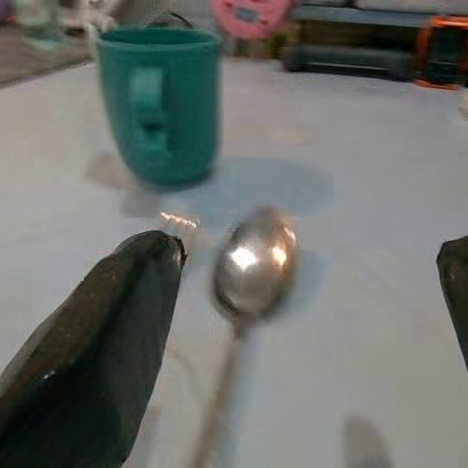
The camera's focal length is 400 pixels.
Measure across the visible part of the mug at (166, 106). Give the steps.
Real span ≈ 7.1 cm
Edges: (105, 105), (219, 107)
Span in the image = √((219 − 105)² + (107 − 105)²) = 114 px
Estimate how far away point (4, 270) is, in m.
0.201
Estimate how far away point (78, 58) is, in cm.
64.5
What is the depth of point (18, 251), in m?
0.214
